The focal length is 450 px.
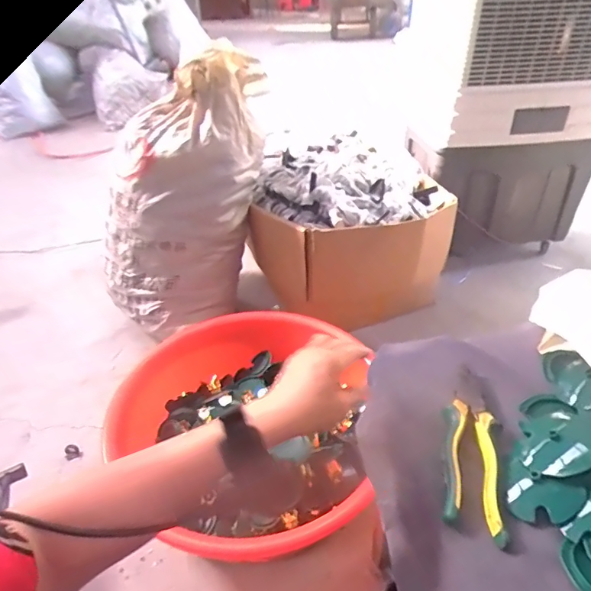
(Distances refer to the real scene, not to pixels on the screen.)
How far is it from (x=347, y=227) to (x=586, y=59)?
32.28 inches

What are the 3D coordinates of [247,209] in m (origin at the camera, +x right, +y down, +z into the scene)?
(-0.135, -0.239, 1.248)

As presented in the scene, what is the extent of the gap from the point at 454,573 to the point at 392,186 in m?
1.031

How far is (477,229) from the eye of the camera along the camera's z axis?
1562mm

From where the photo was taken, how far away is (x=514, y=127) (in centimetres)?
131.7

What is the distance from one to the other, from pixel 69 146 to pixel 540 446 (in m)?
2.516

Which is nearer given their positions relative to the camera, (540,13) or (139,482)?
(139,482)

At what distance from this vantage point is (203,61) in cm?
105.5

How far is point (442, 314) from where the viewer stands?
1455 millimetres

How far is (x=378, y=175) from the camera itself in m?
1.311

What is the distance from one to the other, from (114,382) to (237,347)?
332 millimetres

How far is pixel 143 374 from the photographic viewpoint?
1.061 meters

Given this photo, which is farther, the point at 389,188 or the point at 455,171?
the point at 455,171

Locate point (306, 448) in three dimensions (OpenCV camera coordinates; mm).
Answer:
(21, 293, 856)

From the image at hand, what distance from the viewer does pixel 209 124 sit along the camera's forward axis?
106.1cm

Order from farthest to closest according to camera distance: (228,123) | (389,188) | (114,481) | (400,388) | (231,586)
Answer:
(389,188), (228,123), (231,586), (400,388), (114,481)

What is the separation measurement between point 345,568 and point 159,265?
796mm

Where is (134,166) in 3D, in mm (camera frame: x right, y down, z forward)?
(-389, -314, 1084)

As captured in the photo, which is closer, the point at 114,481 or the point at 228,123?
the point at 114,481

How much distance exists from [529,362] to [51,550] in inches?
21.32

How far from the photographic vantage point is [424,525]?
419mm

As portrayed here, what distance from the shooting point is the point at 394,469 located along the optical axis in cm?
48.6

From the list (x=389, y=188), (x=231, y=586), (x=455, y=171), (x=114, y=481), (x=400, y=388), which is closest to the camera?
(x=114, y=481)
